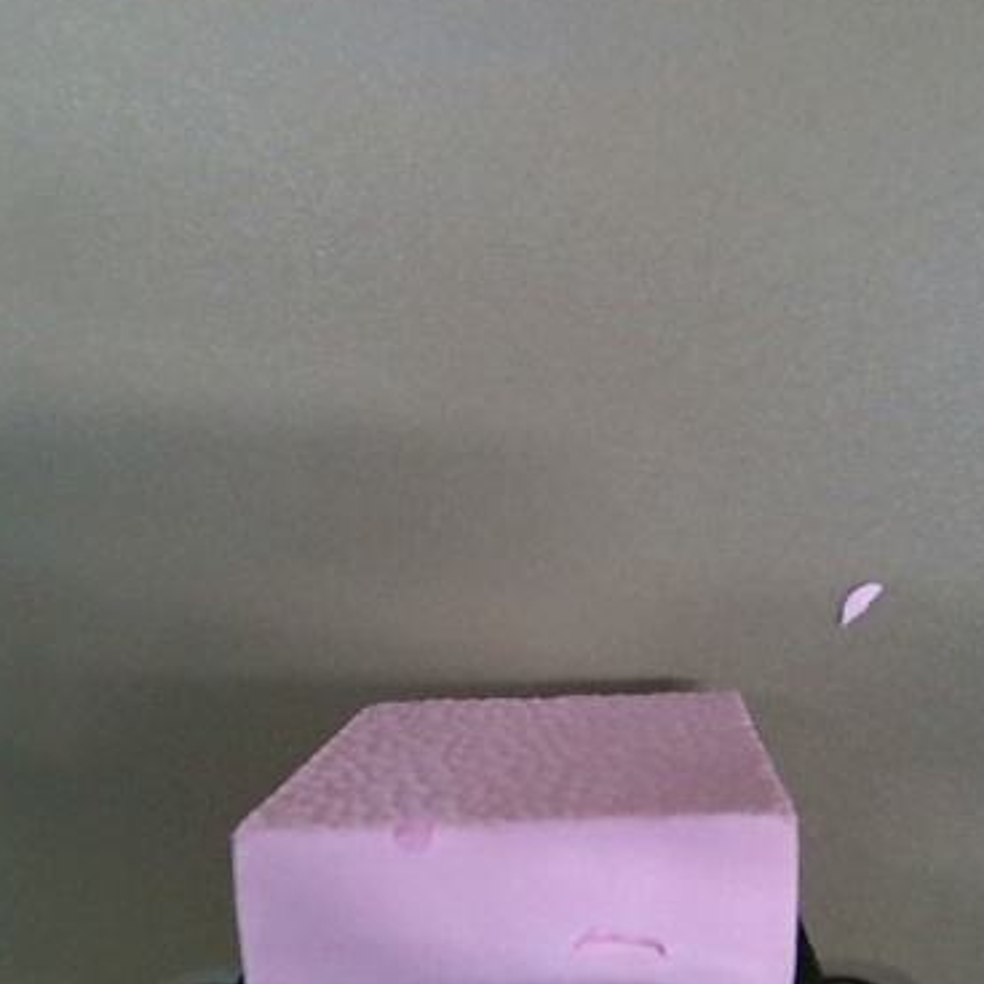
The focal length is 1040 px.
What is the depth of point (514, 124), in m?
0.172
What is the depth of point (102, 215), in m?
0.176
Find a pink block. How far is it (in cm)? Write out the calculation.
Pixel: (520, 905)
Endpoints: (239, 925), (792, 925)
Apparent span = 792 - 239 = 553 px
Actual span ≈ 5.8 cm
Depth = focal length × actual span / apparent span = 1040 × 5.8 / 553 = 10.9 cm
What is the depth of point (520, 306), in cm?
17.5
